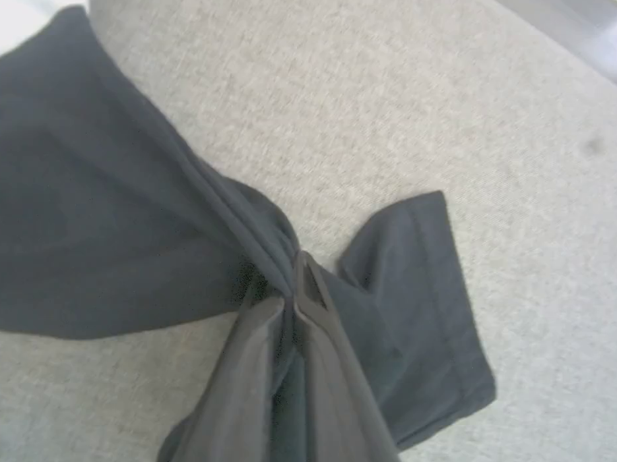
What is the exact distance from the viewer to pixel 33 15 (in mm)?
107

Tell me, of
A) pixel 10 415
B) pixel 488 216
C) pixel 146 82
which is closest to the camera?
pixel 10 415

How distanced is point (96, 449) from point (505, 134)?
241mm

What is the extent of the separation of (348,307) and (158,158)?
0.094 m

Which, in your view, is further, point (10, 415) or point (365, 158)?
point (365, 158)

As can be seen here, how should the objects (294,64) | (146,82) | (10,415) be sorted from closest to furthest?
(10,415) → (146,82) → (294,64)

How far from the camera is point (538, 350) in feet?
0.586

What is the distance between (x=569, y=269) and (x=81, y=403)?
245 millimetres

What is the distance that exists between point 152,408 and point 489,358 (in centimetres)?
15.3

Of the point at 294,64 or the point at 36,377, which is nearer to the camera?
the point at 36,377

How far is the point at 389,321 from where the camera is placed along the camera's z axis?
0.479 feet

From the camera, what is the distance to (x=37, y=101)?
0.104 metres

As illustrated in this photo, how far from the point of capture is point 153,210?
11.4cm

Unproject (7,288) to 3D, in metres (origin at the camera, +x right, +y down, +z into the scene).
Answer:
(-0.101, 0.020, 0.098)

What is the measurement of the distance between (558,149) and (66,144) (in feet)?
0.837

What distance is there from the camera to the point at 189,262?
117 millimetres

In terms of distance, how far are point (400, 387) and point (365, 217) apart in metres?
0.075

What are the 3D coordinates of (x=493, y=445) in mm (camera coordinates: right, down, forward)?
(89, 104, 164)

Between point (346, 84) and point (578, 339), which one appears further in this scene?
point (578, 339)

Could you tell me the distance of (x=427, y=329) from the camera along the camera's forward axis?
0.153 m

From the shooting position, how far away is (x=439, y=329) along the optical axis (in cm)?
15.5

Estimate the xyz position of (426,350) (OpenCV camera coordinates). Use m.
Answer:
(0.052, 0.053, 0.152)

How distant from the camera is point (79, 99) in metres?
0.108
